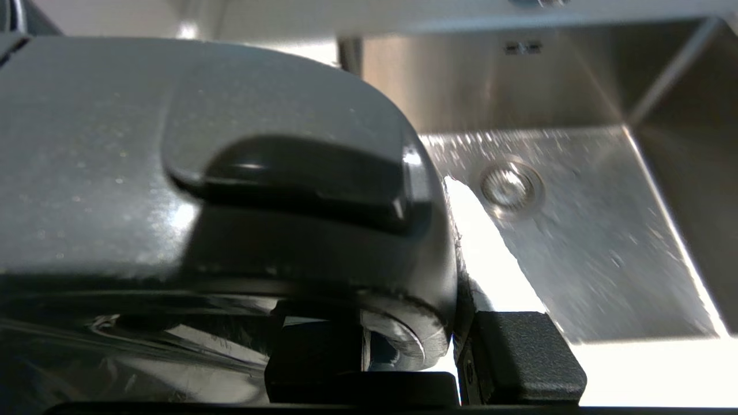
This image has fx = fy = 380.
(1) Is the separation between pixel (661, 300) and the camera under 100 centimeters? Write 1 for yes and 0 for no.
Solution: 1
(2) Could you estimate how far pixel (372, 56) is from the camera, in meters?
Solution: It's about 0.501 meters away.
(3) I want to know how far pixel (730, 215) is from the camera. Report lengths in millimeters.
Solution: Its depth is about 480 millimeters.
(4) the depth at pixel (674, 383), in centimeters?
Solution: 26.4 centimeters from the camera.
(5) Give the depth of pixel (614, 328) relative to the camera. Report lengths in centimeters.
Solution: About 51.6 centimeters.
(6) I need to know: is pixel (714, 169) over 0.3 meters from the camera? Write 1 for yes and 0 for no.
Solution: 1
